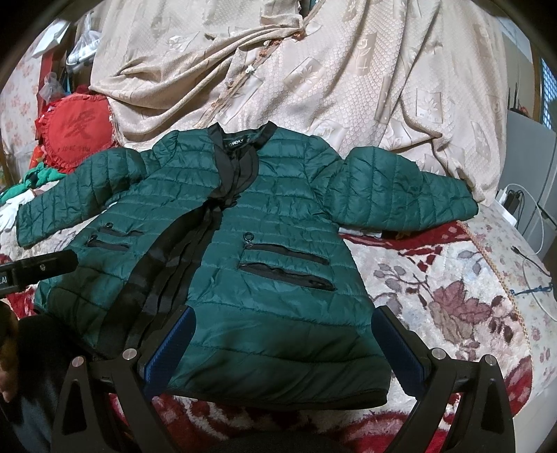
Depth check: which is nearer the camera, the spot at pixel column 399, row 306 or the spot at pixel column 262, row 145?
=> spot at pixel column 399, row 306
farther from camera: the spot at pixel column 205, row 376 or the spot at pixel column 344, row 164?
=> spot at pixel column 344, row 164
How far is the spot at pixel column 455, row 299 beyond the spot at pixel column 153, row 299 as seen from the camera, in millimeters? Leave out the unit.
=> 93
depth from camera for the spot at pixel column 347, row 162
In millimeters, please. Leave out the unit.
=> 400
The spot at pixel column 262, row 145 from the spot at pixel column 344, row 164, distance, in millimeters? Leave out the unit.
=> 191
